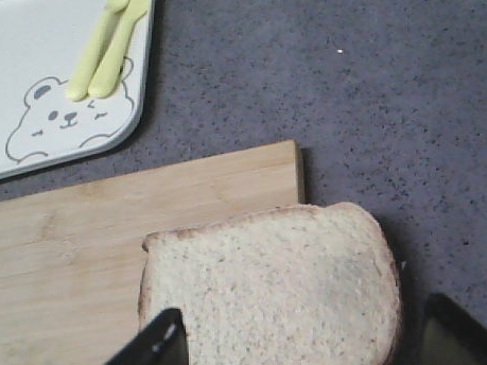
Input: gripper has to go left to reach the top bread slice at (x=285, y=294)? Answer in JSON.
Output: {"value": true}
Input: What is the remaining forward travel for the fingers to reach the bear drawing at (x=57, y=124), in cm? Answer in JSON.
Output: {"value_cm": 32.4}
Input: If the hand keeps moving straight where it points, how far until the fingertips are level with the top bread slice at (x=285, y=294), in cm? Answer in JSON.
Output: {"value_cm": 13.1}
